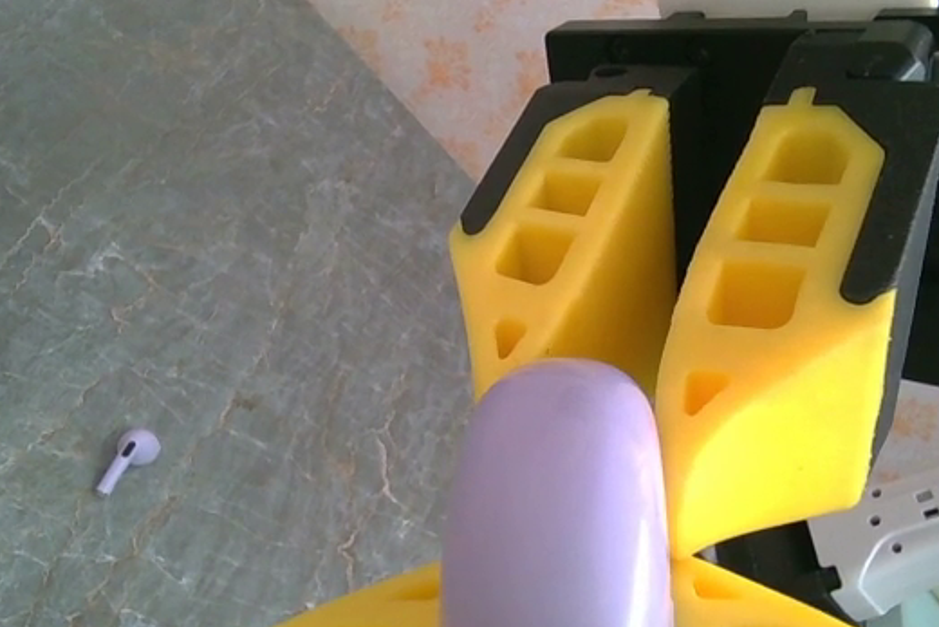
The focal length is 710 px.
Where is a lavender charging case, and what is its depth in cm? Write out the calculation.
Position in the image: (558, 526)
Edges: (443, 561), (669, 561)
Size in the image = 669 − 443 = 226 px
True size ≈ 2.0 cm
Distance = focal length × true size ÷ size in the image = 710 × 2.0 ÷ 226 = 6.3 cm
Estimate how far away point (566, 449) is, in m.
0.06
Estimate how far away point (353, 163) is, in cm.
55.2
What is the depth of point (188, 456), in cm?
33.5
